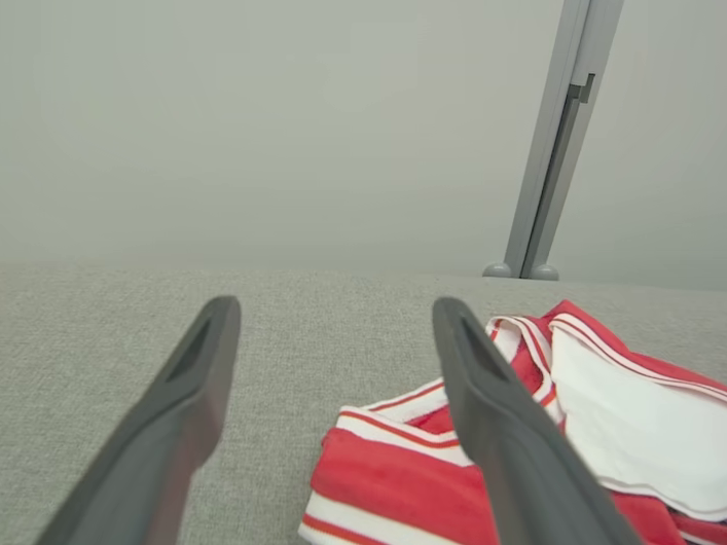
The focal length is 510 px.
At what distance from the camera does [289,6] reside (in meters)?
0.58

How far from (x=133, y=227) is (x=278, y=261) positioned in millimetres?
214

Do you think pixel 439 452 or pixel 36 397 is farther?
pixel 36 397

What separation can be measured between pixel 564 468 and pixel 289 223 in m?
0.67

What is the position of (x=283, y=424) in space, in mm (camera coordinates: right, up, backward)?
(-40, -76, -251)

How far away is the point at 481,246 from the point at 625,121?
24.3 centimetres

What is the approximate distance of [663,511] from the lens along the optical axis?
18.8 cm

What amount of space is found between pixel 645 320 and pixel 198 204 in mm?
563

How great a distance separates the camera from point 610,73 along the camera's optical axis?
0.62 metres

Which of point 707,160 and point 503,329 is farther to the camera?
point 707,160

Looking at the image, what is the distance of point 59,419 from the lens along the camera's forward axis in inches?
9.66

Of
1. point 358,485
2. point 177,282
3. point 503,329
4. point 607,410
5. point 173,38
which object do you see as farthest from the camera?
point 173,38

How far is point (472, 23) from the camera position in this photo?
1.954ft

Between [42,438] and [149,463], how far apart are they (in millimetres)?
217

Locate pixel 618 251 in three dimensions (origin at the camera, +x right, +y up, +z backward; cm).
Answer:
(37.5, 3.1, -74.3)

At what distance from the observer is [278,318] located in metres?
0.34

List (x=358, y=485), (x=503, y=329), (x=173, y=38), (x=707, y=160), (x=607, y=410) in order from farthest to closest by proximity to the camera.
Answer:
(x=707, y=160)
(x=173, y=38)
(x=503, y=329)
(x=607, y=410)
(x=358, y=485)

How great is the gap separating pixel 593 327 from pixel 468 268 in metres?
0.44

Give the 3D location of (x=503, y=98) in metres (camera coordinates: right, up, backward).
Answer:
(0.176, 0.220, -0.636)

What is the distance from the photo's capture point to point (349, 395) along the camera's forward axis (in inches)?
10.74

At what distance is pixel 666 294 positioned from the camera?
41.8 cm

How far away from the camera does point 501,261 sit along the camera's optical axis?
749 millimetres

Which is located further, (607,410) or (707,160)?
(707,160)
